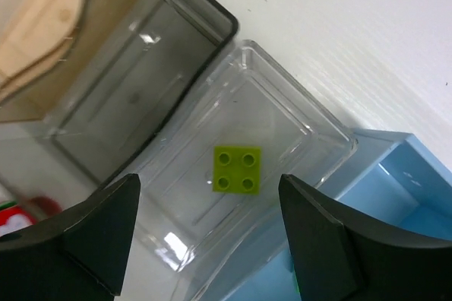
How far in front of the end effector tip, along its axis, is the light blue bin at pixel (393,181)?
30 mm
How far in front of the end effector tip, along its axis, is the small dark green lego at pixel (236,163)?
36 mm
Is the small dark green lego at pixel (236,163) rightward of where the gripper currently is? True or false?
True
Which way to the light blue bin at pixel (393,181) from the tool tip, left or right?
Right
